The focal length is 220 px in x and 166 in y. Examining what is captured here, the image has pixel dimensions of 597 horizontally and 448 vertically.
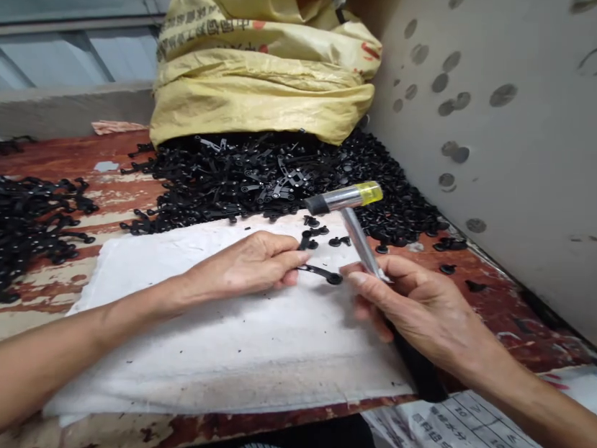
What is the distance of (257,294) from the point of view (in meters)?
0.25

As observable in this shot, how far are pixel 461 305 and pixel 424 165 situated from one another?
30.8 centimetres

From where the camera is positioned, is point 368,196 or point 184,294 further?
point 368,196

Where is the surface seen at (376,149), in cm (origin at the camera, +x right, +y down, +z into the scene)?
(14.7, -18.9, 46.1)

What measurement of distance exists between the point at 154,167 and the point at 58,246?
0.26 m

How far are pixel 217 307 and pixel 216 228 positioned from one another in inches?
5.59

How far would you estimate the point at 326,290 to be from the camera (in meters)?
0.26

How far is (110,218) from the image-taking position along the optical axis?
1.134ft

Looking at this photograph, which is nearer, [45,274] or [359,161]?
[45,274]

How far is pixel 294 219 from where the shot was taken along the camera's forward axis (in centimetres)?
33.5

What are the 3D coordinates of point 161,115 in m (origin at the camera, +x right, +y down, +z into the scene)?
(-0.267, -0.281, 0.411)

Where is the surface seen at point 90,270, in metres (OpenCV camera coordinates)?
(-0.294, 0.087, 0.279)

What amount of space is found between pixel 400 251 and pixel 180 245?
1.001 feet

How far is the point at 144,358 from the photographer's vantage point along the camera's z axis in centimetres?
19.3

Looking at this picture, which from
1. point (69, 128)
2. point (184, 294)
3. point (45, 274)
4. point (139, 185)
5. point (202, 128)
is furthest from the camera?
point (69, 128)

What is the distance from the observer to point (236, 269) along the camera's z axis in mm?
160

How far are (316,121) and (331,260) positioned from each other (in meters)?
0.29

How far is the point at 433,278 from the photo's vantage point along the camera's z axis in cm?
18.1

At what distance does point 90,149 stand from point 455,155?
766 mm

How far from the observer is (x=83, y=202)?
0.35 meters

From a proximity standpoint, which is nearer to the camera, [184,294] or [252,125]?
[184,294]

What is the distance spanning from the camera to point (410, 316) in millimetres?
164

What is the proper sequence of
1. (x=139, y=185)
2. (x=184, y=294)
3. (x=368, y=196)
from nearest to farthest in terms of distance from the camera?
(x=184, y=294) → (x=368, y=196) → (x=139, y=185)
